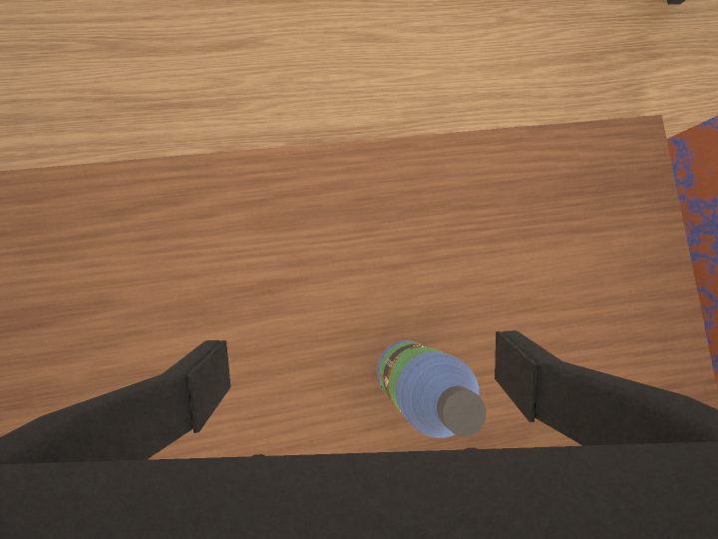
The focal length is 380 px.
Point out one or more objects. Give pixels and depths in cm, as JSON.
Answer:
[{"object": "bottle", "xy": [432, 389], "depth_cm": 27.5}]

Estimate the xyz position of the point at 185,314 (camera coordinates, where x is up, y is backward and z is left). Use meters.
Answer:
(-0.046, -0.387, 0.177)

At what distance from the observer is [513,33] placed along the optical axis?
1232 mm

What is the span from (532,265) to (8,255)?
0.55 meters

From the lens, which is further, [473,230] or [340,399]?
[473,230]

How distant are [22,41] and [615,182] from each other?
4.819 ft

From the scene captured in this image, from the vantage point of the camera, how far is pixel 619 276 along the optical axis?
44.9 cm

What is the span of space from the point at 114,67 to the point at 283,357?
1.13m

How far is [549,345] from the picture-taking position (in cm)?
43.2

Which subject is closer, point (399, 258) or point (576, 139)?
point (399, 258)

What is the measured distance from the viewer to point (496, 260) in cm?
43.3

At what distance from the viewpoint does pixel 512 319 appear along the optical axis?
429 mm

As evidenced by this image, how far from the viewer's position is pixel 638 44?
4.219 ft

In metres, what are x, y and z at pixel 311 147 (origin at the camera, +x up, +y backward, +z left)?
(0.135, -0.418, 0.052)

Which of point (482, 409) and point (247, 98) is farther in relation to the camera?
point (247, 98)

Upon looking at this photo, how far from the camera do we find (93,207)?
386 mm

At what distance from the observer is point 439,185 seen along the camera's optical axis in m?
0.43

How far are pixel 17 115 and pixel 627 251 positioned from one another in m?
1.43
